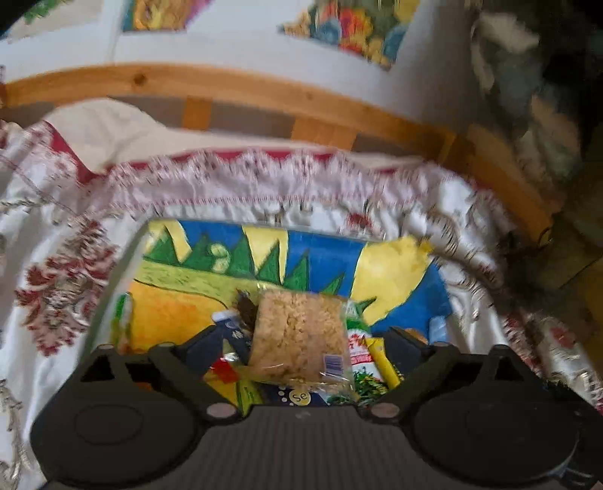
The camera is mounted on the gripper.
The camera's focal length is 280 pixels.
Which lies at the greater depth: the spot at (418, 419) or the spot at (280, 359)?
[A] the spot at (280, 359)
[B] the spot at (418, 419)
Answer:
A
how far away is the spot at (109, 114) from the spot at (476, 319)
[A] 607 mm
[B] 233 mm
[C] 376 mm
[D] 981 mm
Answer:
A
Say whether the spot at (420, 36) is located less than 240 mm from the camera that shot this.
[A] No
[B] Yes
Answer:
A
